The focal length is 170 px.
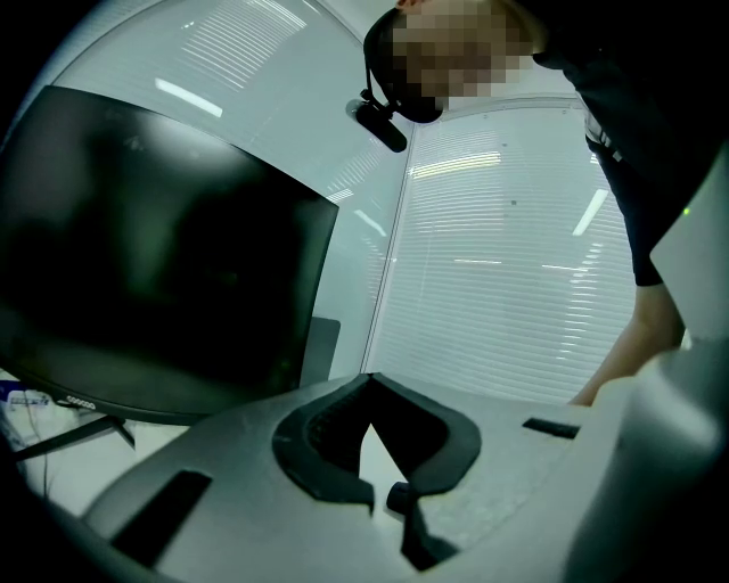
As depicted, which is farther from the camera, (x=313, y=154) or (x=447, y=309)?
(x=447, y=309)

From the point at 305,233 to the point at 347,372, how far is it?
582 mm

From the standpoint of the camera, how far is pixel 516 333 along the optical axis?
0.427m

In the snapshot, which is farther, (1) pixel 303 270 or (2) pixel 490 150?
(2) pixel 490 150

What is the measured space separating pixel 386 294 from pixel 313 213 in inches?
21.17

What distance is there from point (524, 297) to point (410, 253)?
45.6 cm

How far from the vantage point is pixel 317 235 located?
24.1 cm

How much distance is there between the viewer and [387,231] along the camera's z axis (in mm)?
686

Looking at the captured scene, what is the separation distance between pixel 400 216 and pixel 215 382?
31.61 inches

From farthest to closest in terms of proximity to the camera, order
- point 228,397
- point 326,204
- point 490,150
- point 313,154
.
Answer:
1. point 490,150
2. point 313,154
3. point 326,204
4. point 228,397

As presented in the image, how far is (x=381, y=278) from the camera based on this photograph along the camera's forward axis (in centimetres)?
70.4

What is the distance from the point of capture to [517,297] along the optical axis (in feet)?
1.457

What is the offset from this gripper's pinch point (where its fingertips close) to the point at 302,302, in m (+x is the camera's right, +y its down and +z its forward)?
(-0.099, -0.037, 0.128)

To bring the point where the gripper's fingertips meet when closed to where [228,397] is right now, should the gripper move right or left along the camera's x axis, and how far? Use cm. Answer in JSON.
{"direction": "left", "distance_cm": 18.5}

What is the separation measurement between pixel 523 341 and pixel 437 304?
0.312m

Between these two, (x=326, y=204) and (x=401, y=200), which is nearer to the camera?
(x=326, y=204)

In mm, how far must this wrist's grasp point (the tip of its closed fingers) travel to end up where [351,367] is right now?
602

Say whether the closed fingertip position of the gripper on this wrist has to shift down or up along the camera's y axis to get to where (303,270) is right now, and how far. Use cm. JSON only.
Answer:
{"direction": "up", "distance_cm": 8.2}

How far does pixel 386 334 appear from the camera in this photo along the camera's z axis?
0.704 metres

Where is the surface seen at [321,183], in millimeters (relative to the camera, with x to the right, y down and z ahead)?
(-121, -296, 423)

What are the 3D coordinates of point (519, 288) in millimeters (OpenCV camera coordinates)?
(495, -6, 444)

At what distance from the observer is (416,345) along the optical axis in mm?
620

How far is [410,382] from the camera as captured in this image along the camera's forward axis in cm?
59.8

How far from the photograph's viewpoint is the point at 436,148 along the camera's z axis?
715 millimetres

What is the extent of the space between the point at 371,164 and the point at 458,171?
411 mm

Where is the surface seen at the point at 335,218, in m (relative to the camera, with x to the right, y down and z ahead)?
(-0.049, -0.117, 0.263)

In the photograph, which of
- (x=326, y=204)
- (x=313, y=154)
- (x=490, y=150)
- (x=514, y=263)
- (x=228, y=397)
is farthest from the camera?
(x=490, y=150)
